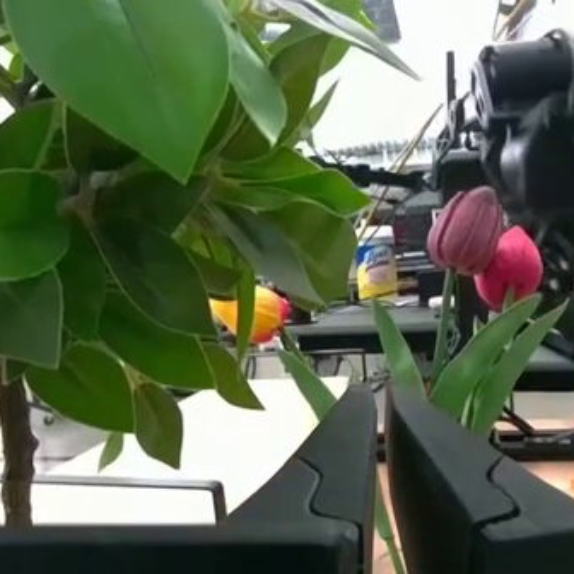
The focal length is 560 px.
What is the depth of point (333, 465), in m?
0.071
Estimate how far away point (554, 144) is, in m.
0.357
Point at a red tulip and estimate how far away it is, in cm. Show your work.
Pixel: (513, 274)
Edge pixels: (483, 298), (535, 246)
Span in the image = √((535 − 483)² + (298 − 246)²) = 74 px
Actual span ≈ 4.0 cm
Depth = focal length × actual span ÷ span in the image = 560 × 4.0 ÷ 74 = 30.3 cm
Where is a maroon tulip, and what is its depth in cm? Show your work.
Pixel: (467, 229)
Edge pixels: (438, 218), (498, 238)
Span in the image = √((498 − 438)² + (238 − 218)²) = 63 px
Actual span ≈ 3.4 cm
Depth = focal length × actual span ÷ span in the image = 560 × 3.4 ÷ 63 = 30.2 cm
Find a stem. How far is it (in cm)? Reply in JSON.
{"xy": [19, 441], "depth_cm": 16.8}
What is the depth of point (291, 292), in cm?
11.2
